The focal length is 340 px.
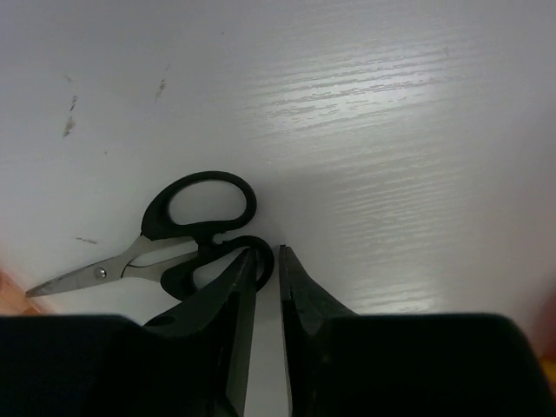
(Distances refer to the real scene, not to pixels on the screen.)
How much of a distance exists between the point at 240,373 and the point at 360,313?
0.07m

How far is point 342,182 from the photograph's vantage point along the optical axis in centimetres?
14.3

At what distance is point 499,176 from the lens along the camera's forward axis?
14.0 cm

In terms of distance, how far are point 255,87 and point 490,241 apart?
0.12 metres

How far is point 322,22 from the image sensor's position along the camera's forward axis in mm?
135

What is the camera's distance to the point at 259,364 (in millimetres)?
157

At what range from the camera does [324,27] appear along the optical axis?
13.5 centimetres

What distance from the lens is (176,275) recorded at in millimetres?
152

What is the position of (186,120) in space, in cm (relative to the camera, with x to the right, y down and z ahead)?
(-3.9, -3.8, 14.3)

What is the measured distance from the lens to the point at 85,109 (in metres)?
0.14

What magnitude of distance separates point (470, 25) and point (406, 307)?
0.385ft

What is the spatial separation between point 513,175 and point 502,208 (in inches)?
0.54

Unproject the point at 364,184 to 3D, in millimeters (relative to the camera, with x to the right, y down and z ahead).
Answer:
(35, -11, 143)

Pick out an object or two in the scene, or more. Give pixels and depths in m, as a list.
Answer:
- small black-handled steel scissors [208,234]: 0.148 m

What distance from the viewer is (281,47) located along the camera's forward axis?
137mm
